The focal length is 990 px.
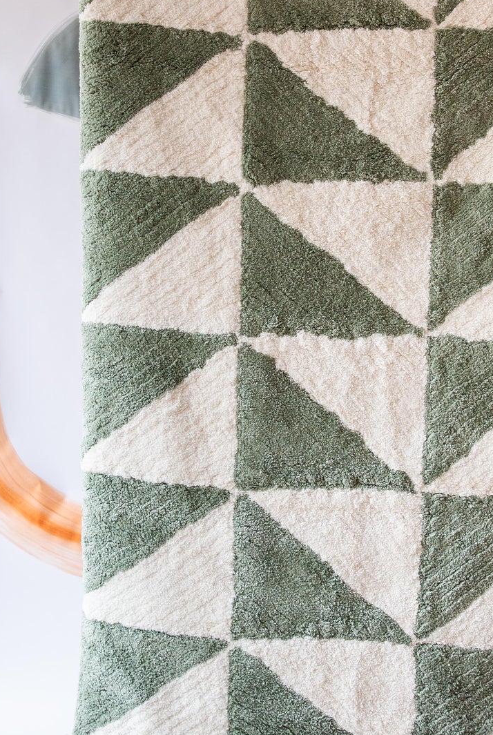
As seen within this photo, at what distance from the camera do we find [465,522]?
1403 millimetres

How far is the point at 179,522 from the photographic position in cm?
146

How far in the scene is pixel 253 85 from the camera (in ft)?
4.59

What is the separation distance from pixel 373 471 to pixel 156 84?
636 millimetres

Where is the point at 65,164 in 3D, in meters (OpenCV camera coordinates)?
(-0.37, -0.41, 1.97)

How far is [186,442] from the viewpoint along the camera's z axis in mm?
1448

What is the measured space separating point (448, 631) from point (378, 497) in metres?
0.21

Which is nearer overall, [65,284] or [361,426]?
[361,426]

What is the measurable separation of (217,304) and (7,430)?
0.78 m

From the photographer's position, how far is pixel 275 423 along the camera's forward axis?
56.5 inches

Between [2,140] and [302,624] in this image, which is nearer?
[302,624]

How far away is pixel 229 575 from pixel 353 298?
0.44 m

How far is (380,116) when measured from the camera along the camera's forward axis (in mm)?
1383

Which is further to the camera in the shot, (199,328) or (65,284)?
(65,284)

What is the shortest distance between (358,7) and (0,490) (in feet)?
3.94

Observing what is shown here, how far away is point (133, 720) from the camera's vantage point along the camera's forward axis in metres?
1.49

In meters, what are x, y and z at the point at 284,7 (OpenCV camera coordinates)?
(0.06, -0.52, 1.39)

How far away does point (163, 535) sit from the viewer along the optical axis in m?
1.46

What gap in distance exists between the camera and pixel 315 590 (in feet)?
4.74

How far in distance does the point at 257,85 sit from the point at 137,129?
184 millimetres

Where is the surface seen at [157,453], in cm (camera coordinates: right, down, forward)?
(-13, 12, 145)
